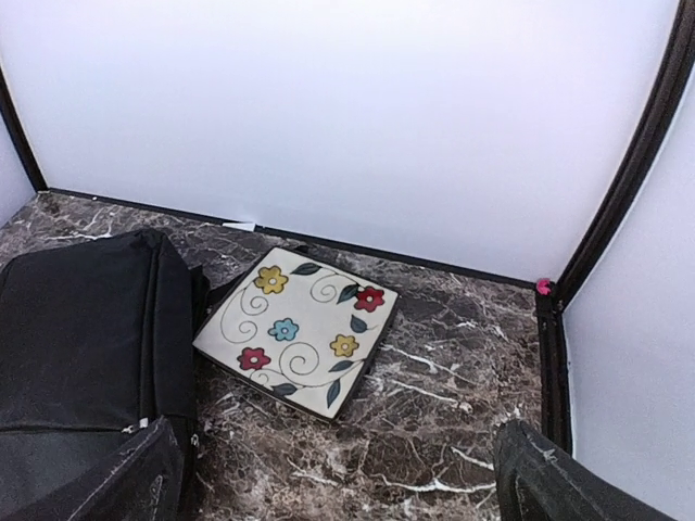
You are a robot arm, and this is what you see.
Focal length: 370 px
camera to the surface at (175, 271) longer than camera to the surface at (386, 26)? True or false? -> true
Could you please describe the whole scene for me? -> A square, cream-coloured tile-like item painted with colourful flowers, leaves and swirls lies on a dark brown marbled surface with white veins. To its left is a black fabric bag with a zip, and plain white panels with black edging enclose the area. Dark gripper fingers show at the bottom left and bottom right.
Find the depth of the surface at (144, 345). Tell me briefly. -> The surface at (144, 345) has a depth from the camera of 13.8 inches.
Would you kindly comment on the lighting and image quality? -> Brightly lit, slightly grainy, fairly clear
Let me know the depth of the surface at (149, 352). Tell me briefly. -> From the lens, the surface at (149, 352) is about 13.8 inches away.
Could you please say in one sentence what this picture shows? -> The picture shows a flower-decorated square item and a black fabric bag on a brown marbled surface, enclosed by white panels, with gripper fingers at the bottom.
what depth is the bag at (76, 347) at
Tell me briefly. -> The bag at (76, 347) has a depth from the camera of 13.0 inches.
